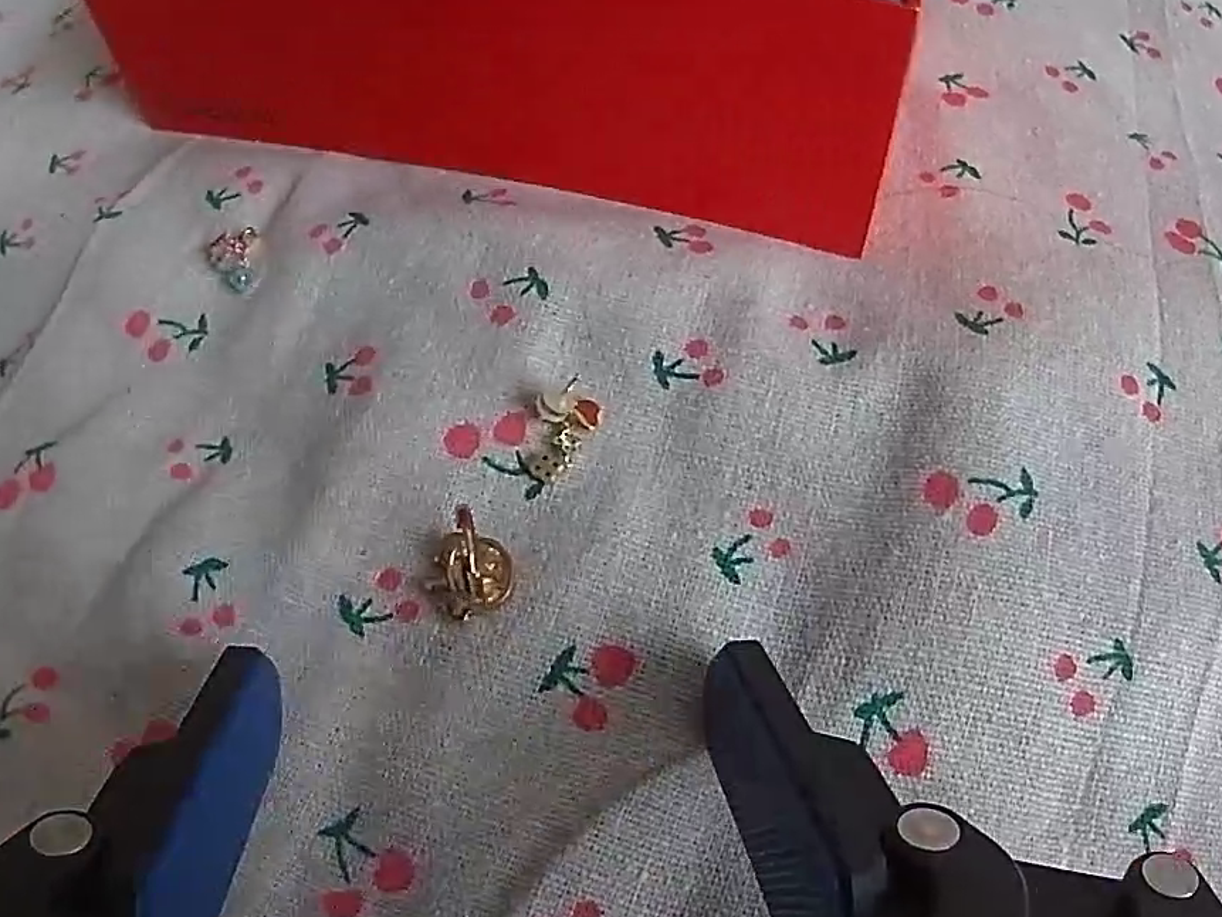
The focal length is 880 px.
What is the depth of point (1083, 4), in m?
0.176
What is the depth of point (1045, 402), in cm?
12.6
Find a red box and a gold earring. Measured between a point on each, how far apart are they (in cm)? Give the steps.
Red box: at (491, 64), depth: about 14.9 cm
Gold earring: at (471, 567), depth: about 13.3 cm
Difference in the image plane: about 8.7 cm
Depth difference = 14.9 - 13.3 = 1.6 cm
Total distance = sqrt(difference in the image plane^2 + depth difference^2) = sqrt(8.7^2 + 1.6^2) = 8.8 cm
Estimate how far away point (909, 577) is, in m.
0.118
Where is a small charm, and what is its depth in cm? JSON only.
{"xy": [233, 256], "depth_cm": 17.4}
